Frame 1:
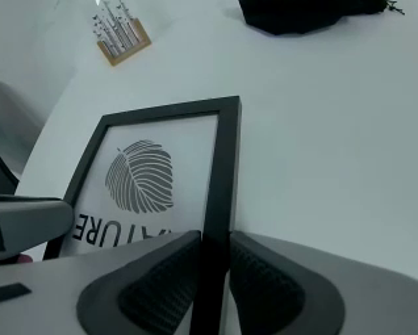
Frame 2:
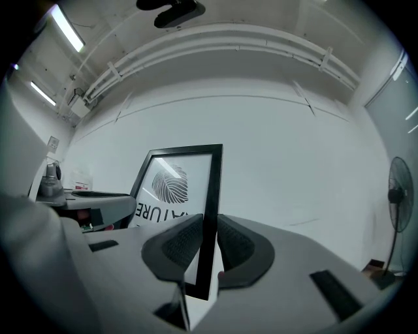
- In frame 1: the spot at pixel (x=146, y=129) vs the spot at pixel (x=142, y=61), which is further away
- The spot at pixel (x=142, y=61) is the more distant one.
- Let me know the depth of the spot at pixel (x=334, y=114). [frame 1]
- Estimated at 16.5 cm.
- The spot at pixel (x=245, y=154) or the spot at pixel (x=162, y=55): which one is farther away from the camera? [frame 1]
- The spot at pixel (x=162, y=55) sits farther back.
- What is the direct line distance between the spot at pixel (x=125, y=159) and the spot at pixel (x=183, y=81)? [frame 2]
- Close to 124.0 cm.
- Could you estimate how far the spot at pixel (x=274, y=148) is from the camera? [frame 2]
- It's roughly 63.6 cm from the lens.
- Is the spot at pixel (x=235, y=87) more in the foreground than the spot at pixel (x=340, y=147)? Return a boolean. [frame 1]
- False
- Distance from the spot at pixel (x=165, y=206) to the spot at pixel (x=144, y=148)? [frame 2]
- roughly 88.4 cm
